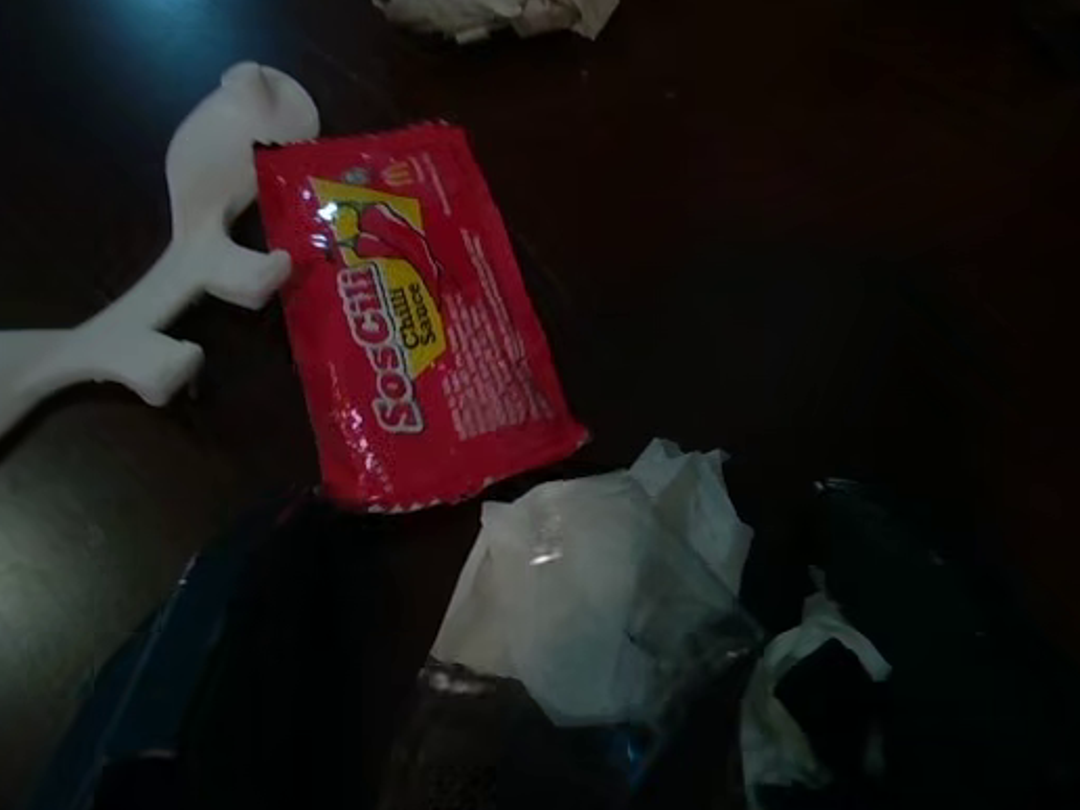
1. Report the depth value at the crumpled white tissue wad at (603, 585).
9.3 cm
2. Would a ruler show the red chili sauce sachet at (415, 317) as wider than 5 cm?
No
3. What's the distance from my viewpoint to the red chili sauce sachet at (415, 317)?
11.5 cm
